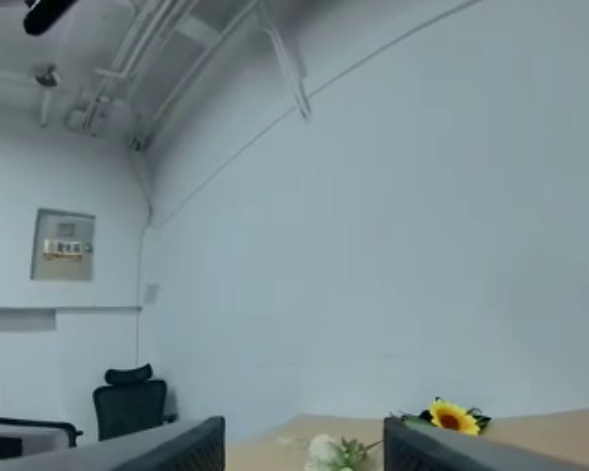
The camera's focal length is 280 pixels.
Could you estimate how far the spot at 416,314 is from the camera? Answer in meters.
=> 0.799 meters
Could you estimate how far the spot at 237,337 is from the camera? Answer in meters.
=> 1.353 meters
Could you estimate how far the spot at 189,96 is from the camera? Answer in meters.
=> 2.144 meters
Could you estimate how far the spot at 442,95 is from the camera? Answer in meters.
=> 0.862 meters
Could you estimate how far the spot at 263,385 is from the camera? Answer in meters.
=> 1.180 meters
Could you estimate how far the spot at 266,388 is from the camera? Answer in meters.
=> 1.162 meters
